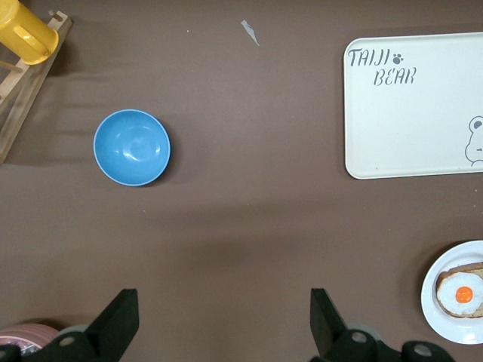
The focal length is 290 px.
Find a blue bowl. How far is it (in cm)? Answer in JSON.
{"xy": [131, 142], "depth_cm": 54.8}
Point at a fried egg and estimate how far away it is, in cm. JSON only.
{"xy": [460, 290], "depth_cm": 59.0}
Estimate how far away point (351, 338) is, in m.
0.10
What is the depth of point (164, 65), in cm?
54.3
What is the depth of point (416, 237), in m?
0.60
